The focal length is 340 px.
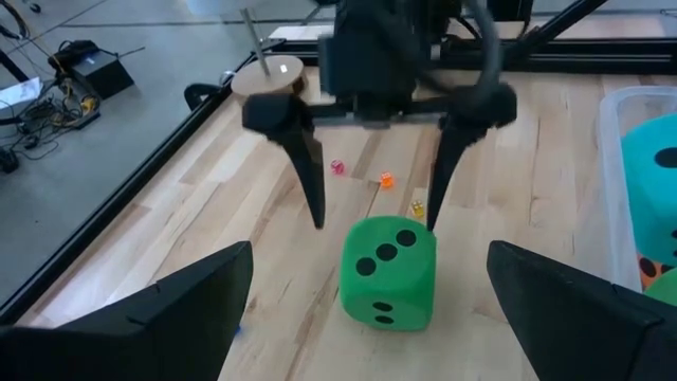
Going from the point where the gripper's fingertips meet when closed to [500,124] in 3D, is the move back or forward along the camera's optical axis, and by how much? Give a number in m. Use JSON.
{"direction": "forward", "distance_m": 0.112}

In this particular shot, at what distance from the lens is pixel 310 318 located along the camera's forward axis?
0.343 meters

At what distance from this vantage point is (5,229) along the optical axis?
199.7cm

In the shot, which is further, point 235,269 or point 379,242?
point 379,242

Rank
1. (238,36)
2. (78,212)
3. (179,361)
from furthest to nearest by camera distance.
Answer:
(238,36), (78,212), (179,361)

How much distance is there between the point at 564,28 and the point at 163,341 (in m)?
0.611

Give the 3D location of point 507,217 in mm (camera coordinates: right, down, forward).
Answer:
(184, 27, 379)

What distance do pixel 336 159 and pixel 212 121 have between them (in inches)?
10.90

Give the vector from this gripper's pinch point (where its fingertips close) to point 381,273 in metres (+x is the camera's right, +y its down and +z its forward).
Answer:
(0.022, 0.045, 0.165)

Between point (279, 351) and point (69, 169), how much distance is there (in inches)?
104.94

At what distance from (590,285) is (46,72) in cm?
428.4

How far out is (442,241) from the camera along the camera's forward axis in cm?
37.3

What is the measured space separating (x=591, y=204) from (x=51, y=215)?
2.585 m

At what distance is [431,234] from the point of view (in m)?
0.294

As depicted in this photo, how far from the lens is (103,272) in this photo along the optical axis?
1.417 feet

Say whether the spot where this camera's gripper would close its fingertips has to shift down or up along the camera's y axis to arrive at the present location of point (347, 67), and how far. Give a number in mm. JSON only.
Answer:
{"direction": "up", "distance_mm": 93}

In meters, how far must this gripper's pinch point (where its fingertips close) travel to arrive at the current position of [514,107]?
0.160

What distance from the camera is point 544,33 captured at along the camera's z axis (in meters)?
0.504

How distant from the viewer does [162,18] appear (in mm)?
3966

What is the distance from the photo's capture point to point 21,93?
9.574 ft

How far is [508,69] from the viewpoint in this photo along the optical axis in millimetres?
560

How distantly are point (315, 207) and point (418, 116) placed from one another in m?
0.101

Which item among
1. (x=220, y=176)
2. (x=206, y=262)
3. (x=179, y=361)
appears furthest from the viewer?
(x=220, y=176)

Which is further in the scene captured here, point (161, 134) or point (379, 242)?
point (161, 134)

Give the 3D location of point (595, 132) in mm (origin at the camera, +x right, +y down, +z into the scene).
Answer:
(328, -79, 439)

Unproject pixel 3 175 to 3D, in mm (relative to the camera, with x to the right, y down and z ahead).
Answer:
(-2386, -130, 2396)
